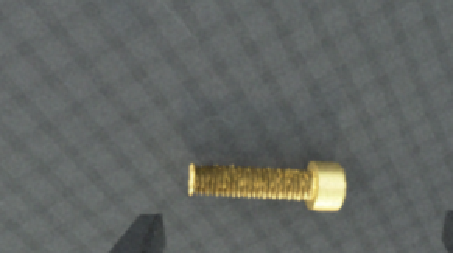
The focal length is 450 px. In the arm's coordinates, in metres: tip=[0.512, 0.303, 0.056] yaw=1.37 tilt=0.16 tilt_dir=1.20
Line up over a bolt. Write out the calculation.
Bolt: pixel (274, 183)
Where the gripper would land: (288, 179)
Offset right in the picture: about -0.005 m
Offset up in the picture: about 0.000 m
Picture right, in the arm's axes = (cos(yaw), sin(yaw)) = (cos(1.37), sin(1.37)) = (0.199, 0.980)
Picture up, in the arm's axes = (-sin(yaw), cos(yaw)) = (-0.980, 0.199)
Move = offset right * picture right + offset up * picture up = -0.005 * (0.199, 0.980) + 0.000 * (-0.980, 0.199) = (-0.001, -0.005) m
New position = tip + move = (0.512, 0.303) + (-0.001, -0.005) = (0.511, 0.298) m
Distance to move = sqrt((-0.001)^2 + (-0.005)^2) = 0.005 m
Lined up before the move (within 0.02 m)? 0.005 < 0.02, so yes
